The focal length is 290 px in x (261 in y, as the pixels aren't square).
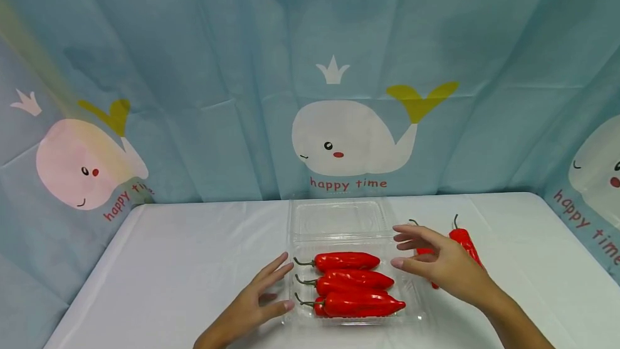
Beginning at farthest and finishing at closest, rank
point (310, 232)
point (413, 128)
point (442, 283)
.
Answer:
point (310, 232)
point (413, 128)
point (442, 283)

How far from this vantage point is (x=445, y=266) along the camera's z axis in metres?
0.391

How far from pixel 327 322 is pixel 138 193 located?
591mm

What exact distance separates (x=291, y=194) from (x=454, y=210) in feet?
1.258

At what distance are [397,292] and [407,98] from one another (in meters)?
0.382

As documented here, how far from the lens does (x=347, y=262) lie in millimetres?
549

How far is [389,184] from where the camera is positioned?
2.320 ft

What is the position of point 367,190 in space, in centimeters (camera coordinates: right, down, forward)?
(13.9, 4.5, 71.7)

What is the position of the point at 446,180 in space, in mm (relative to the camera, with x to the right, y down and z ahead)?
(327, 18, 720)

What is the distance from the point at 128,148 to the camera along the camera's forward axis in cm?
62.0

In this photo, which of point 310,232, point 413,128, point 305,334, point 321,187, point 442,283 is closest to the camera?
point 442,283

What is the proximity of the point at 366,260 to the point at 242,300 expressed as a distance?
25.1cm

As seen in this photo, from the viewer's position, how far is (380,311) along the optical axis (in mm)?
447

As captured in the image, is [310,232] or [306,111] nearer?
[306,111]

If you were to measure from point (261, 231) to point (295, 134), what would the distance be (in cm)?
25.8

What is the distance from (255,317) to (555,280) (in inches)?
21.32

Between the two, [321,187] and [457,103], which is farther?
[321,187]

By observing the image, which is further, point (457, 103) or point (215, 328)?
point (457, 103)

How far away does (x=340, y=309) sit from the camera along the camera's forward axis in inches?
17.19

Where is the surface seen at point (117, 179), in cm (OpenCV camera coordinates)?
(-46.7, 1.3, 68.6)

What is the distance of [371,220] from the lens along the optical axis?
26.38 inches

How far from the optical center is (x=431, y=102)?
54.3 cm

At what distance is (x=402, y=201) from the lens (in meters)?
0.707
